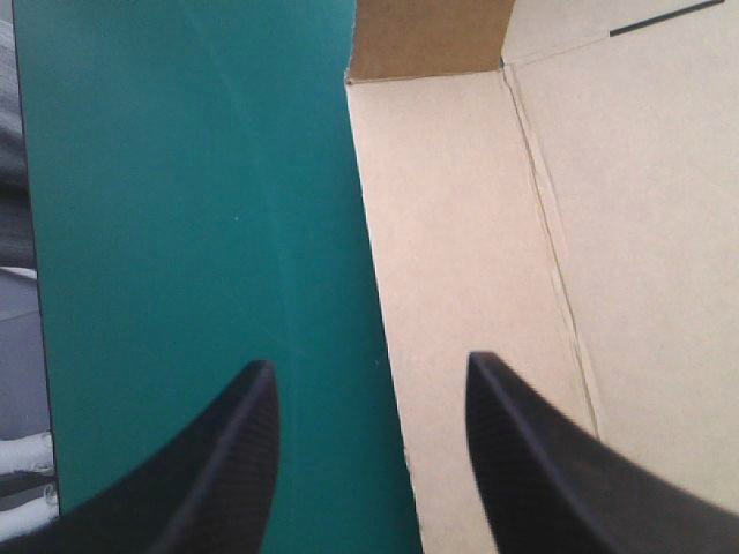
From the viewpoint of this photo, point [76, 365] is 402 millimeters away.
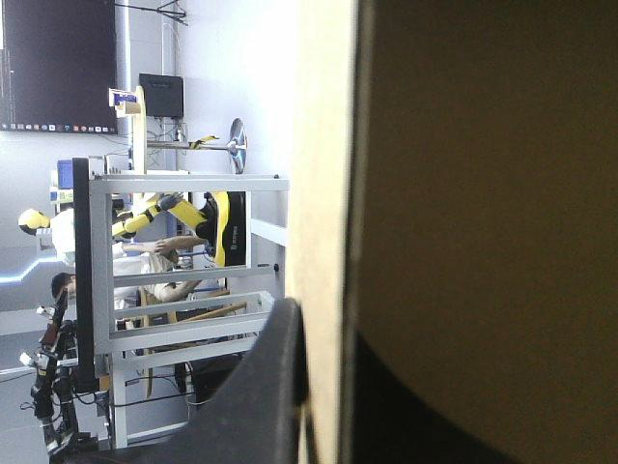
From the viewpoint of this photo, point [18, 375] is 3275 millimeters away.
